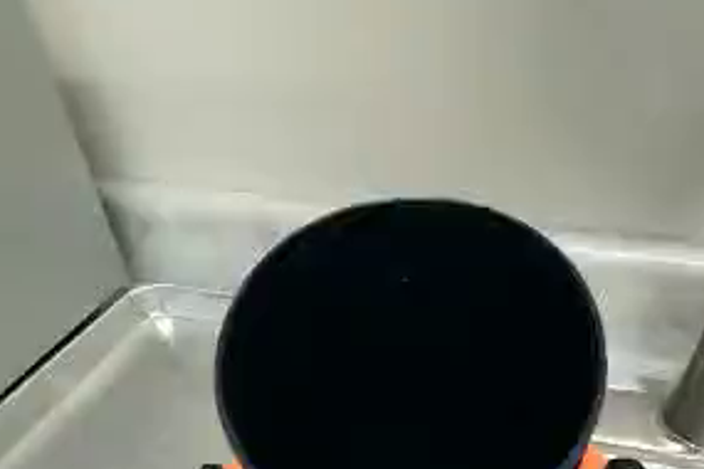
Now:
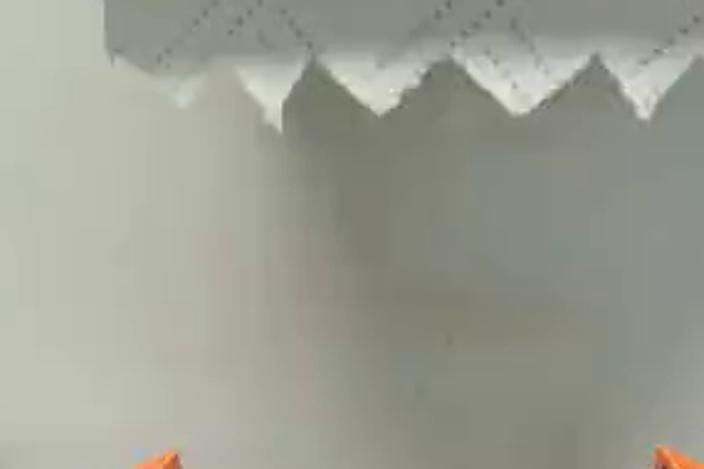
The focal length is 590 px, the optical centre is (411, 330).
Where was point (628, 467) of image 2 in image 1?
out of view
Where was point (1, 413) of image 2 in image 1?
[148, 45]
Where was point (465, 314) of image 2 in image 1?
out of view
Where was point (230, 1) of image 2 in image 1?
out of view
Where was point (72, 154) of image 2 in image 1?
out of view
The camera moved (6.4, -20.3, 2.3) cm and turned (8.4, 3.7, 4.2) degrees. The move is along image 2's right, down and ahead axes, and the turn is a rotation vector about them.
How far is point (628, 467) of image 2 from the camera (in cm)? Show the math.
In image 1: out of view, so can't triangulate
Estimated depth: about 37.9 cm
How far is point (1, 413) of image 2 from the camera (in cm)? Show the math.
In image 1: (148, 45)
Lens distortion: small
Corrected for the turn = (148, 45) rotated by (-8.4, -3.7, -4.2) degrees = (100, 159)
Disparity in y = 159 - 413 = -254 px
Pixels from centre = 159 - 330 = -171 px
Depth = (focal length * move down - pixels from centre * move ahead) / disparity = (590 * (-20.3) - (-171) * 2.3) / (-254) = (-11977 - (-393.3)) / (-254) = -11583.7 / (-254) = 45.6 cm
